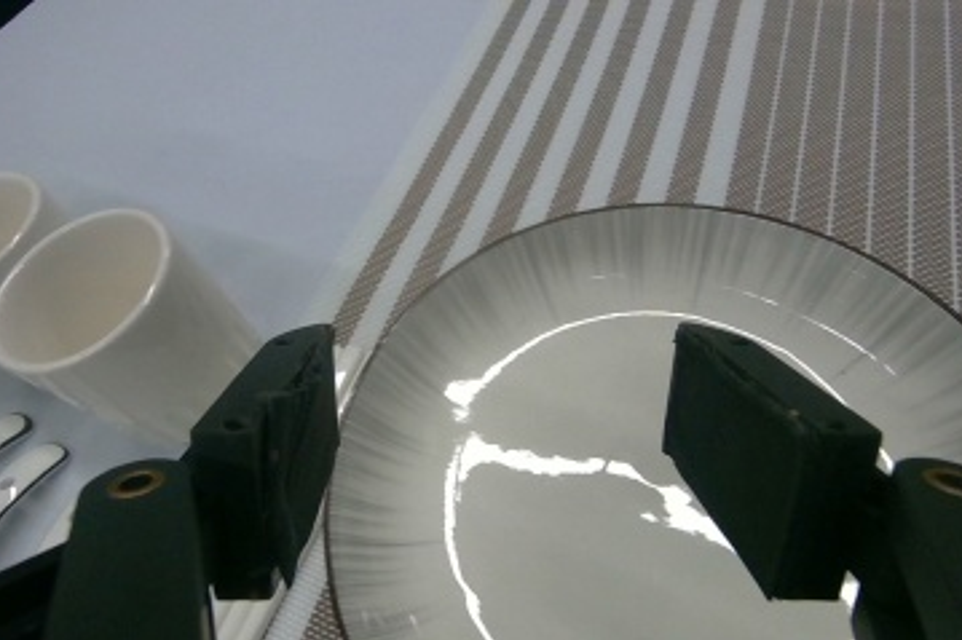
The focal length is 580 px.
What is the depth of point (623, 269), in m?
0.208
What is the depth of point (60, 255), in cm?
20.0
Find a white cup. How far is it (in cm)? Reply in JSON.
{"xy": [100, 274], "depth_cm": 21.0}
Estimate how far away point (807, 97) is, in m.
0.255
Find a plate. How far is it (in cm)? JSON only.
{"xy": [523, 528], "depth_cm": 18.0}
